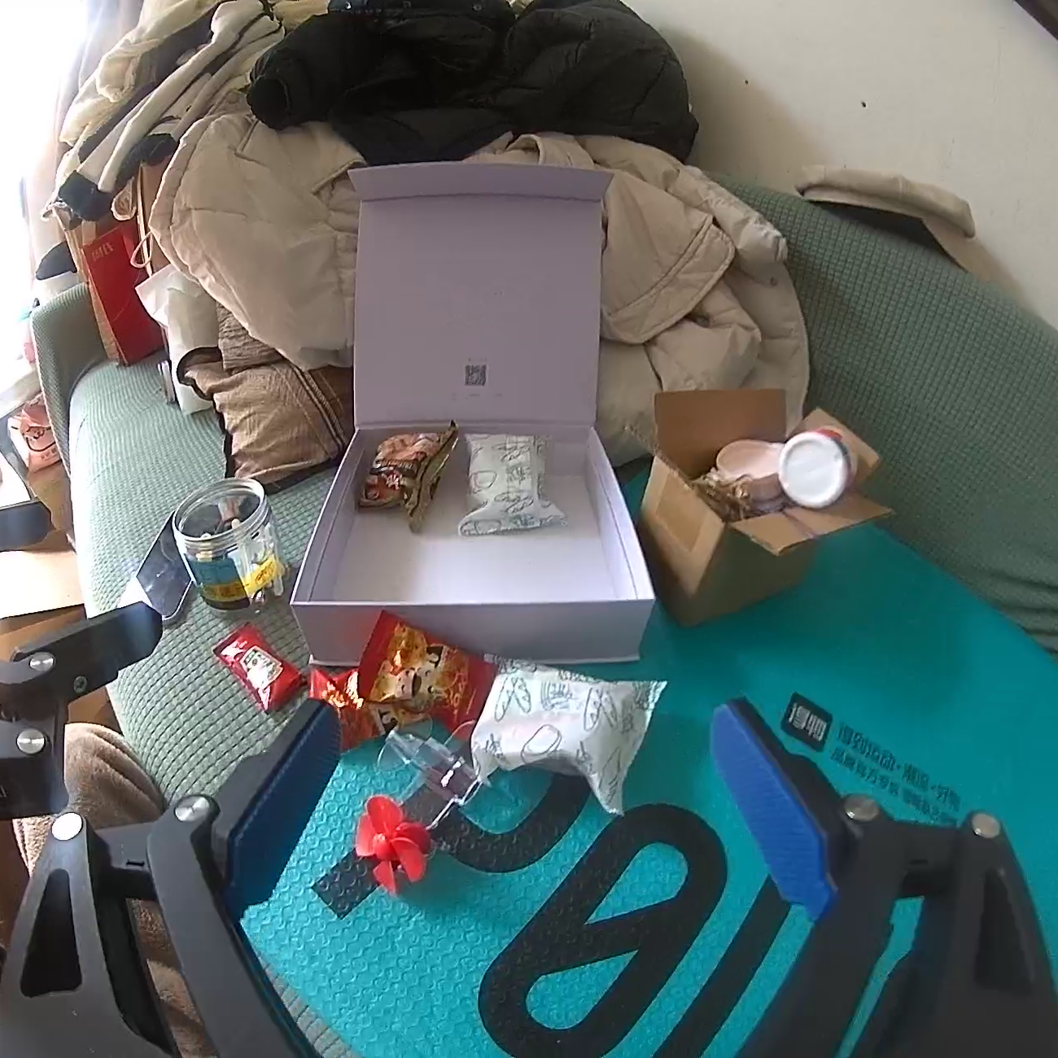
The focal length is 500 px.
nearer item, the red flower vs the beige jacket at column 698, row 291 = red flower
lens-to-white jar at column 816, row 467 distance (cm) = 28
